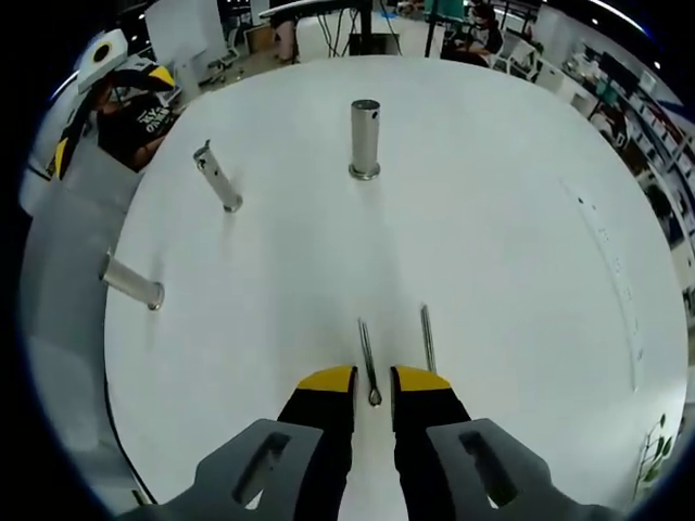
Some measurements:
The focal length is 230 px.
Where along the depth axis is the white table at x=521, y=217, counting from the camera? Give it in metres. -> 0.171
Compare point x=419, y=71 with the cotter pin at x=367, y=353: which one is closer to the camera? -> cotter pin at x=367, y=353
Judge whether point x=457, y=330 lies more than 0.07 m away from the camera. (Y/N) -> Y
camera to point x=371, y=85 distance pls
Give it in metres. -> 0.276
